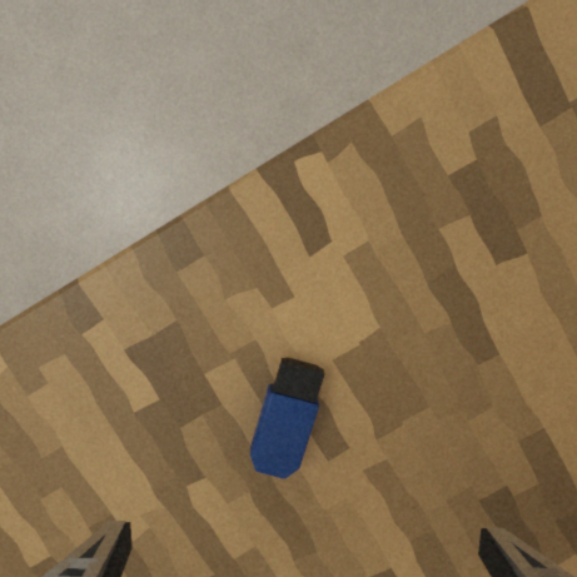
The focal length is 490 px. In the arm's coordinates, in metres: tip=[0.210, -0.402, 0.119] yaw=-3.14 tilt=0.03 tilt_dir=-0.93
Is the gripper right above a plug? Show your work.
Plug: at (287, 418)
Spot straight below the gripper: (294, 445)
Offset right in the picture ≈ -0.003 m
Offset up in the picture ≈ 0.010 m
Picture right, in the arm's axes = (cos(yaw), sin(yaw)) = (cos(-3.14), sin(-3.14)) = (-1.000, -0.002)
Picture up, in the arm's axes = (-sin(yaw), cos(yaw)) = (0.002, -1.000)
Move = offset right · picture right + offset up · picture up = -0.003 · (-1.000, -0.002) + 0.010 · (0.002, -1.000) = (0.003, -0.010) m
Target = tip + move = (0.210, -0.402) + (0.003, -0.010) = (0.213, -0.412) m
Length of the move = √(0.003² + (-0.010)²) = 0.010 m
Lined up (within 0.02 m)? 0.010 < 0.02, so yes
